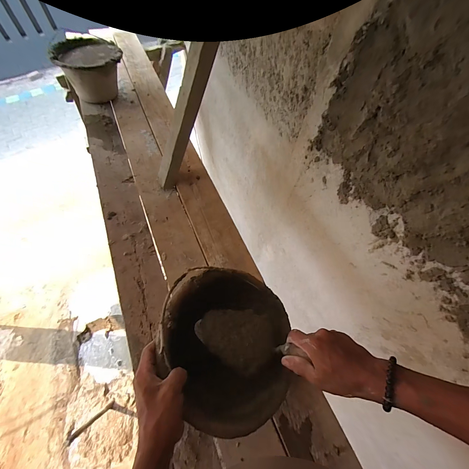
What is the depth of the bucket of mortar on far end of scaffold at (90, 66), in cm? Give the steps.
Endpoints: (48, 53), (122, 54)
True size ≈ 29.6 cm
Size in pixels = √((122 − 48)² + (54 − 53)²) = 74 px
Focal length ≈ 250 px
Depth = focal length × true size ÷ size in pixels = 250 × 29.6 ÷ 74 = 100.0 cm
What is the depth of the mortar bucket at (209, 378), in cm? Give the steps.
Endpoints: (223, 268), (223, 438)
True size ≈ 30.9 cm
Size in pixels = 438 − 268 = 170 px
Depth = focal length × true size ÷ size in pixels = 250 × 30.9 ÷ 170 = 45.4 cm
